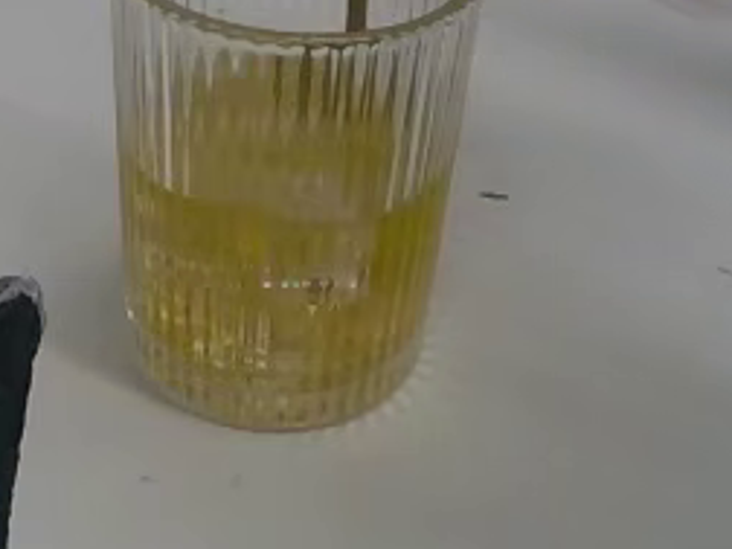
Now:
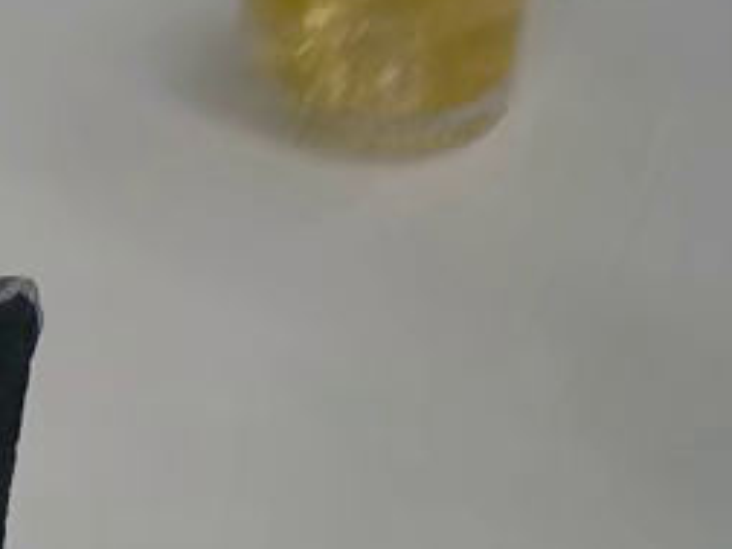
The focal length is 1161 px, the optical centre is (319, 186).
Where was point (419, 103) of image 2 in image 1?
[318, 372]
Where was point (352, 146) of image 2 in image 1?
[243, 412]
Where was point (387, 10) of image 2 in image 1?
[284, 279]
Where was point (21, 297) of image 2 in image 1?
on the gripper
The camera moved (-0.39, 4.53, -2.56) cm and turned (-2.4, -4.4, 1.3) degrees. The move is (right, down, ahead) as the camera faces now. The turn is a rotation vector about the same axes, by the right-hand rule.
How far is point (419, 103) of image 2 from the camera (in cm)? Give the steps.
Same point in image 1: (318, 372)
Lens distortion: small
Corrected for the turn = (318, 372) rotated by (2.4, 4.4, -1.3) degrees = (411, 322)
Disparity in y = 322 - 103 = 219 px
Pixels from centre = 322 - 186 = 136 px
Depth = (focal length * move down - pixels from centre * move ahead) / disparity = (1161 * 4.53 - 136 * (-2.56)) / 219 = (5259.33 - (-348.16)) / 219 = 5607.49 / 219 = 25.6 cm
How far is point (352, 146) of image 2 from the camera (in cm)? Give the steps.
Same point in image 1: (243, 412)
Lens distortion: small
Corrected for the turn = (243, 412) rotated by (2.4, 4.4, -1.3) degrees = (337, 362)
Disparity in y = 362 - 146 = 216 px
Pixels from centre = 362 - 186 = 176 px
Depth = (focal length * move down - pixels from centre * move ahead) / disparity = (1161 * 4.53 - 176 * (-2.56)) / 216 = (5259.33 - (-450.56)) / 216 = 5709.89 / 216 = 26.4 cm
